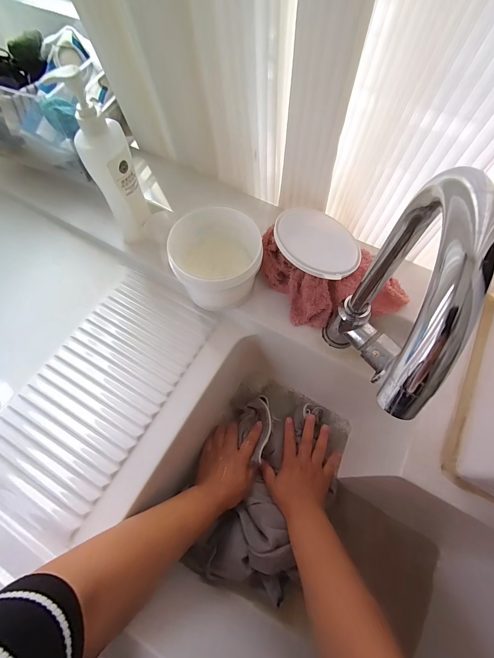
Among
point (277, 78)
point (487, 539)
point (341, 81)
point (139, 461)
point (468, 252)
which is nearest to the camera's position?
point (468, 252)

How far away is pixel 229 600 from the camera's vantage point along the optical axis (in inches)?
17.92

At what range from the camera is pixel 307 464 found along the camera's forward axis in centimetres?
50.1

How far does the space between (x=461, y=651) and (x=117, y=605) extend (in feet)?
1.457

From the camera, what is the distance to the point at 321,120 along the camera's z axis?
33.5cm

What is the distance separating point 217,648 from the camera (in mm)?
424

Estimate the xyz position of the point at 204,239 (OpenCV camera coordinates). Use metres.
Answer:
(-0.065, -0.136, 0.450)

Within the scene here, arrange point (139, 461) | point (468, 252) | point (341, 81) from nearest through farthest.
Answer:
point (468, 252) < point (341, 81) < point (139, 461)

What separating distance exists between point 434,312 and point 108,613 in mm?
364

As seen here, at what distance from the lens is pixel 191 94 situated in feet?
1.354

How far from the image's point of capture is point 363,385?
20.02 inches

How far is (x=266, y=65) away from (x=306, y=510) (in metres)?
0.562

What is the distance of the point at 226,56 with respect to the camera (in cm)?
33.1

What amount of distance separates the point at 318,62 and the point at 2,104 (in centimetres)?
49.4

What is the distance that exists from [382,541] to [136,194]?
0.679 metres

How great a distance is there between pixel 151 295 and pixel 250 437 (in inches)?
11.81

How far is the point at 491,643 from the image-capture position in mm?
363

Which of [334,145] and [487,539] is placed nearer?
[334,145]

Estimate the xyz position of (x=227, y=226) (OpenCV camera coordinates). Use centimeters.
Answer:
(-3.0, -15.5, 44.9)

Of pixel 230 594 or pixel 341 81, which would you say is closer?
pixel 341 81

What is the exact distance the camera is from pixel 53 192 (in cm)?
68.0

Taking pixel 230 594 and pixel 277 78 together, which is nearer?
pixel 277 78

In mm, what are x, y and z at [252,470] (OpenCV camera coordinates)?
(10, 242, 505)
